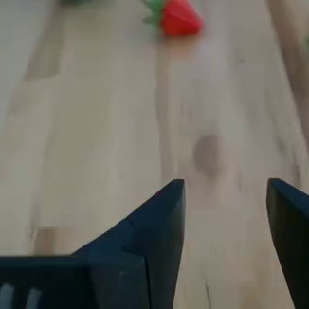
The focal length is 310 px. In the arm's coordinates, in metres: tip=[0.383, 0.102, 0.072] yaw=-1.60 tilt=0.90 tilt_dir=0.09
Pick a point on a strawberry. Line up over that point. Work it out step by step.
Strawberry: pixel (179, 15)
Where the gripper would land: (237, 242)
Gap right in the image ≈ -0.034 m
Gap up in the image ≈ 0.170 m
Image right, in the arm's axes = (cos(yaw), sin(yaw)) = (cos(-1.60), sin(-1.60)) = (-0.029, -1.000)
Image up, in the arm's axes = (-sin(yaw), cos(yaw)) = (1.000, -0.029)
Move = gap right * image right + gap up * image up = -0.034 * (-0.029, -1.000) + 0.170 * (1.000, -0.029) = (0.171, 0.029) m
Target = tip + move = (0.383, 0.102) + (0.171, 0.029) = (0.554, 0.131) m
Length of the move = sqrt(0.171^2 + 0.029^2) = 0.173 m
Lined up before the move (within 0.02 m)? 0.173 >= 0.02, so no
